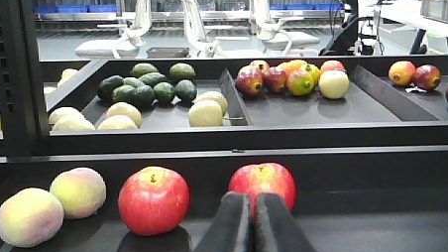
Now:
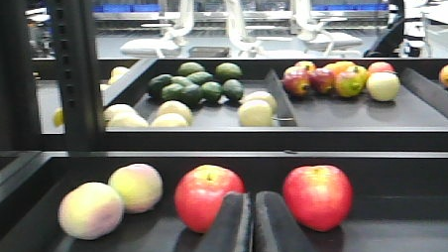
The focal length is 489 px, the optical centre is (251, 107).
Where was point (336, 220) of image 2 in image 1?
hidden
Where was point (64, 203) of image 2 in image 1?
[2, 211]
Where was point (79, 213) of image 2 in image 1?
[17, 221]
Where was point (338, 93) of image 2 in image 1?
[290, 92]
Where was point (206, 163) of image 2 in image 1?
[152, 164]
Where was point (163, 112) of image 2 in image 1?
[110, 114]
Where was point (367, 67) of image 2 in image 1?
[319, 66]
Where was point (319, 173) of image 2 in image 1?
[264, 171]
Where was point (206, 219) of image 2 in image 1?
[149, 222]
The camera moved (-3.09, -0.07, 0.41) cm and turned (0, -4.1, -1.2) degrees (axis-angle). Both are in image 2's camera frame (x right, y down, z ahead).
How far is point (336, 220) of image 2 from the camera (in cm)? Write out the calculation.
Match in image 1: hidden, so can't triangulate
Depth by eye ≈ 68.6 cm
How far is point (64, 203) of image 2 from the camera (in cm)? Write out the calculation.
Match in image 1: (2, 211)
Lens distortion: small
Corrected for the turn = (2, 211) rotated by (0, 4.1, 1.2) degrees = (43, 203)
Disparity in x = 43 - 64 = -21 px
Pixels from centre = 43 - 251 = -208 px
Depth = (focal length × move right - pixels from centre × move ahead) / disparity = (489 × (-3.09) - (-208) × 0.41) / (-21) = (-1511.01 - (-85.28)) / (-21) = -1425.73 / (-21) = 67.9 cm
